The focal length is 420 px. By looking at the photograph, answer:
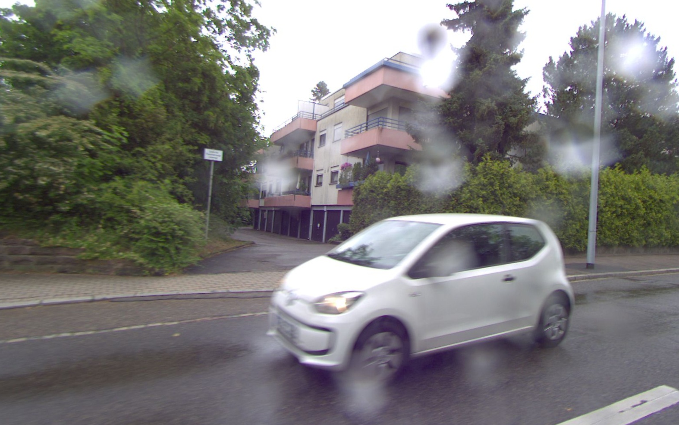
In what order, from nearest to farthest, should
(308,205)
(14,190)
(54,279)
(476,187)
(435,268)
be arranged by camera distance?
(435,268) → (54,279) → (14,190) → (476,187) → (308,205)

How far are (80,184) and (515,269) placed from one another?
8.52 m

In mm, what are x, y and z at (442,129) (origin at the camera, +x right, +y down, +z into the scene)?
(3775, -2887, 15225)

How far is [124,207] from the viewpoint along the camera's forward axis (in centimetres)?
949

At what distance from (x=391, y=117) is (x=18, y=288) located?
17.5 metres

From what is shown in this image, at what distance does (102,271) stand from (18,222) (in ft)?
6.88

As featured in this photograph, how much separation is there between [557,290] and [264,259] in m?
7.27

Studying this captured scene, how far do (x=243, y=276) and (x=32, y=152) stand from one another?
4.66 meters

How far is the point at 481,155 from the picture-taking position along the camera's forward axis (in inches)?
508

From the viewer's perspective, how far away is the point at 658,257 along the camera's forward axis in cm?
1401

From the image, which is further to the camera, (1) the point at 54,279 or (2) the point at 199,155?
(2) the point at 199,155

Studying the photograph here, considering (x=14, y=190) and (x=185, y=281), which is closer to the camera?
(x=185, y=281)

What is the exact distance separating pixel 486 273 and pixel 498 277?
6.6 inches

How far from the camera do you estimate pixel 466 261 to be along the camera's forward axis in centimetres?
421

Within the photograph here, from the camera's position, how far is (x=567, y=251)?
4.98m

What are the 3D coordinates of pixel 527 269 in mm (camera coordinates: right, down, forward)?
(2072, 600, 4561)

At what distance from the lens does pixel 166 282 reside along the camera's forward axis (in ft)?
25.3

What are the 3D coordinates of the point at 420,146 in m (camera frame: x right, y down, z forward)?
(3.52, -2.76, 18.12)

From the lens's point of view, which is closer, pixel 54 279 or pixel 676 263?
pixel 54 279

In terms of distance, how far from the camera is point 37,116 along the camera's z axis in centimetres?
855

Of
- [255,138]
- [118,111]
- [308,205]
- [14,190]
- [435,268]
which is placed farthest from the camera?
[308,205]

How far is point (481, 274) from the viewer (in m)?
4.26

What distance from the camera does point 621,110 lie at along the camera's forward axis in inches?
852
